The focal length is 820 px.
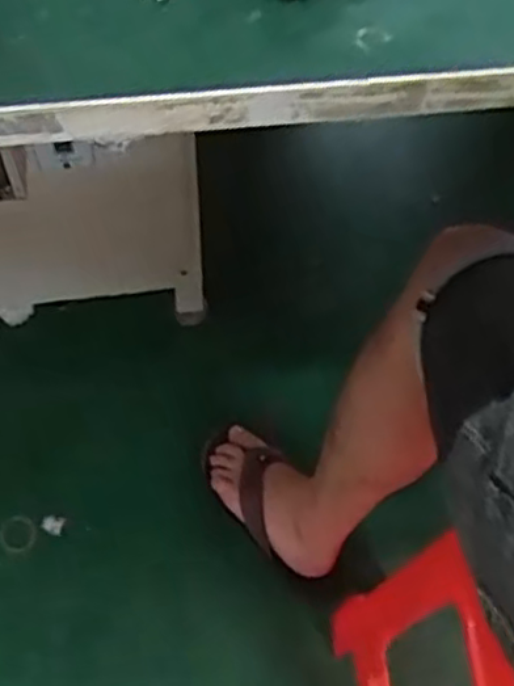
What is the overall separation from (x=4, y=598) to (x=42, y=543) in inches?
3.25

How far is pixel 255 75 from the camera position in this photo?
353mm

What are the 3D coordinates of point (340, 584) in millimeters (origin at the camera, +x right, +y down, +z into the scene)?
(100, 288, 965)

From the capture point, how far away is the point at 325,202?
108.8cm

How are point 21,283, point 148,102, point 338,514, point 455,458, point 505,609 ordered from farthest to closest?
point 21,283
point 338,514
point 455,458
point 505,609
point 148,102

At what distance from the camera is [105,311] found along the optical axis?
1.092 m

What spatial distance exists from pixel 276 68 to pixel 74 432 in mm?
881

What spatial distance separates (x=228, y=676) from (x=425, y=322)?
490 millimetres

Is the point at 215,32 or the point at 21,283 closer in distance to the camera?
the point at 215,32

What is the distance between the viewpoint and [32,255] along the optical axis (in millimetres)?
978

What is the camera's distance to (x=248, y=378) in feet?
3.946

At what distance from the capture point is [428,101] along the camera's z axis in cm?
36.7

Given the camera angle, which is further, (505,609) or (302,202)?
(302,202)

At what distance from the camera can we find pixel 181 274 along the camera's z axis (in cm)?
107.0

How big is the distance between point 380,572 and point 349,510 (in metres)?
0.155

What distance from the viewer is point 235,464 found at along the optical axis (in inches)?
39.73

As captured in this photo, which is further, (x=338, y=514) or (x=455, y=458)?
(x=338, y=514)

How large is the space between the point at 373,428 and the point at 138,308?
450 mm

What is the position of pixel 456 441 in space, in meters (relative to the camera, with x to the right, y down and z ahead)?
(0.125, 0.062, 0.519)

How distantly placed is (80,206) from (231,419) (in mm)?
419

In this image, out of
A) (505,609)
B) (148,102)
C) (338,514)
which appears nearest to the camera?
(148,102)

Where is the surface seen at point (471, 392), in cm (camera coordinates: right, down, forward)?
(13.4, 3.2, 52.4)

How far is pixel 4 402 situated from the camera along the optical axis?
1.136 meters
